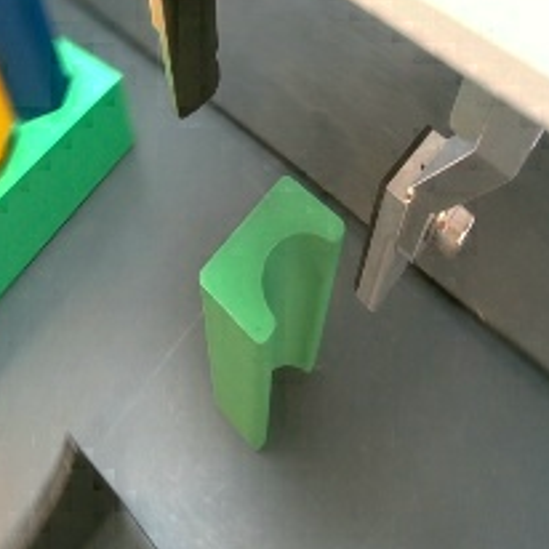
How far from the camera would you say the surface at [478, 249] is? Answer in centimetres. Roughly is fine. Say it as you would aloud.
twenty-seven centimetres
Work out how far the surface at [283, 102] is from the camera's viewpoint. Answer in centimetres. Roughly is fine. Say it as you would aloud.
thirty-three centimetres
Which one is closer to the lens, the surface at [443, 441] or the surface at [481, 139], in this image?
the surface at [481, 139]
Which lies at the greater depth: the surface at [281, 201] or the surface at [299, 323]?
the surface at [299, 323]
Tell me the distance from the viewpoint to the surface at [17, 465]. Answer in centimetres. Roughly is fine. Say it as you would aloud.
twenty-three centimetres
